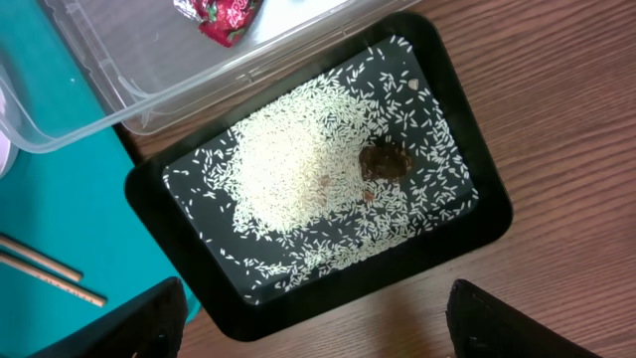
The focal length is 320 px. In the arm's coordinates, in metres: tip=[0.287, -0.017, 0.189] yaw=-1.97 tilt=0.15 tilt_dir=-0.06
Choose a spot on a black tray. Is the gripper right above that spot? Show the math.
Black tray: pixel (245, 321)
Where the gripper would land: (327, 155)
Gap right in the image ≈ -0.077 m
Gap up in the image ≈ -0.165 m
Image right, in the arm's axes = (cos(yaw), sin(yaw)) = (cos(-1.97), sin(-1.97)) = (-0.389, -0.921)
Image up, in the arm's axes = (-sin(yaw), cos(yaw)) = (0.921, -0.389)
Move = gap right × image right + gap up × image up = -0.077 × (-0.389, -0.921) + (-0.165) × (0.921, -0.389) = (-0.122, 0.135) m
Target = tip + move = (0.287, -0.017) + (-0.122, 0.135) = (0.165, 0.118) m
Distance to move = √((-0.122)² + 0.135²) = 0.182 m
Lined up (within 0.02 m)? 0.182 ≥ 0.02, so no
